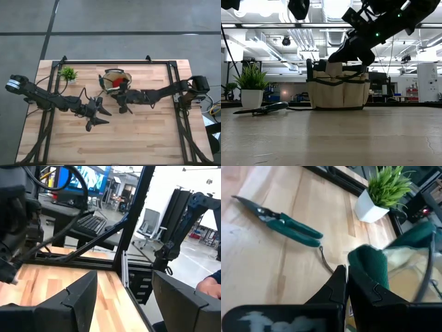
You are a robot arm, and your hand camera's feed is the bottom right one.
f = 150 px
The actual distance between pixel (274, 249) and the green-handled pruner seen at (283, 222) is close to five centimetres.
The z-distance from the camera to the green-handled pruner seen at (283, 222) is twenty-six centimetres.
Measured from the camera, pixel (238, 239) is twenty-two centimetres away.
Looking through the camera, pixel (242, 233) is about twenty-three centimetres away.
